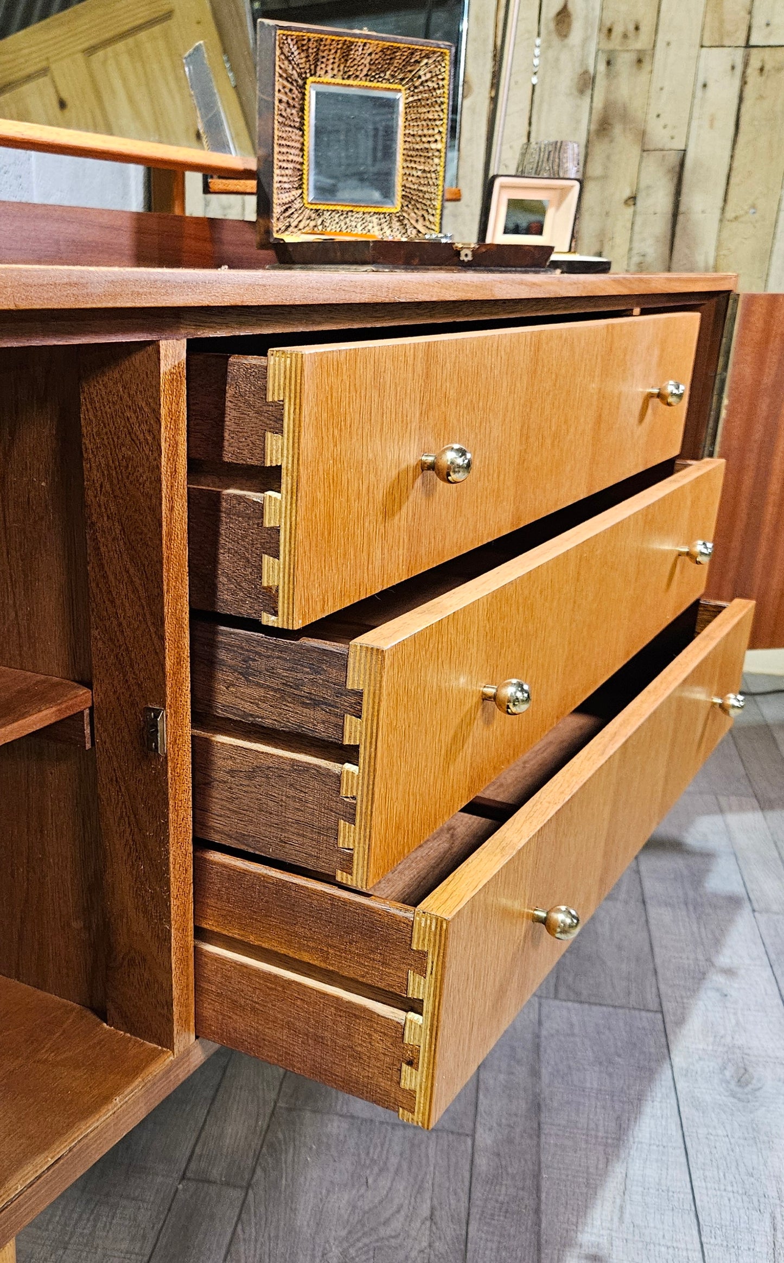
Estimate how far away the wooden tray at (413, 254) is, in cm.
77.0
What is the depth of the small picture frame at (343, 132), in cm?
84.4
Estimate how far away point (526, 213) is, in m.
1.227
